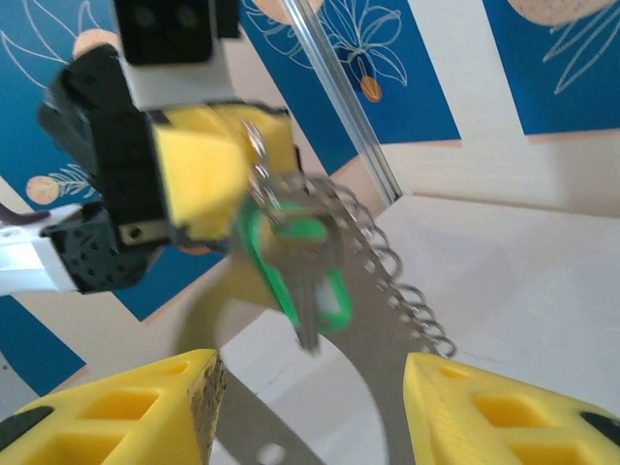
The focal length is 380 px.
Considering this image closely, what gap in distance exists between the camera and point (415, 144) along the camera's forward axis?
31.82 inches

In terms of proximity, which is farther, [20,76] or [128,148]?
[20,76]

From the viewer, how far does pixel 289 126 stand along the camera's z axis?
0.476ft

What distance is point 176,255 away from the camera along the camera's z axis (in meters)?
0.782

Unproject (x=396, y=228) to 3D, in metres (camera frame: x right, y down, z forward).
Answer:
(0.191, -0.009, 0.819)

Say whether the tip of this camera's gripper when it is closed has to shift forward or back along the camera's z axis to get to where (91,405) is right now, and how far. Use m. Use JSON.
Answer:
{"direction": "back", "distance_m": 0.028}

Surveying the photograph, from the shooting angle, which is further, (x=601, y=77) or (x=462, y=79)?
(x=462, y=79)

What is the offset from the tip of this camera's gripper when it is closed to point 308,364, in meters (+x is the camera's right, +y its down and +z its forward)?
(0.000, 0.179, 0.517)

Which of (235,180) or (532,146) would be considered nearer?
(235,180)

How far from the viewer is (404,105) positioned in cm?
75.7

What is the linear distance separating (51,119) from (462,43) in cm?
55.7

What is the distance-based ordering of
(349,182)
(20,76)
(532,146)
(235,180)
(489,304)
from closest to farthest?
(235,180)
(489,304)
(532,146)
(20,76)
(349,182)

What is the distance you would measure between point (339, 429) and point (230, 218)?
437 mm

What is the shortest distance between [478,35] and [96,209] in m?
0.547

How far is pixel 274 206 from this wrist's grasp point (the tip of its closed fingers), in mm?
49

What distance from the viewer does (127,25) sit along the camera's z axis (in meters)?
0.160

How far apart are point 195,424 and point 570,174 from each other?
2.135 ft

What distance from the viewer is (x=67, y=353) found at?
72.3cm

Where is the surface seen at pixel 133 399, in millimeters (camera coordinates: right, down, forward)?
(-33, 32, 72)

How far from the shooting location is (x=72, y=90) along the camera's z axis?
0.743 ft

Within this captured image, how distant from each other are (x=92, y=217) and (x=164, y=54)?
0.536ft

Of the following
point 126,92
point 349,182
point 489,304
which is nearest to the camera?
point 126,92

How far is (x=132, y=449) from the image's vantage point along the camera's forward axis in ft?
0.177

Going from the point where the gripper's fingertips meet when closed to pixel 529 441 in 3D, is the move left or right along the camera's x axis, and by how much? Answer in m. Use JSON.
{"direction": "right", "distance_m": 0.032}

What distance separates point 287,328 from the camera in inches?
28.45

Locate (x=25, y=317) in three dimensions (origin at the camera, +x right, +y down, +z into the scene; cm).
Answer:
(-51.2, 15.4, 68.4)

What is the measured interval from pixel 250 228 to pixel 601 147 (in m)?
0.569
